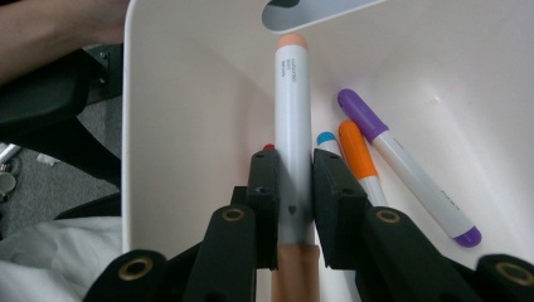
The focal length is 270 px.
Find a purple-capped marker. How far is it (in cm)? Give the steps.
Location: (456, 224)
Opposite edges: (339, 92), (474, 245)
Span in pixels = sqrt((474 - 339)^2 + (245 - 92)^2) = 204 px
True span: about 13.4 cm
Depth = focal length * true span / span in pixels = 270 * 13.4 / 204 = 17.7 cm
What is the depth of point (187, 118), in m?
0.12
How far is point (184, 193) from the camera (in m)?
0.11
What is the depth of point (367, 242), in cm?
6.5
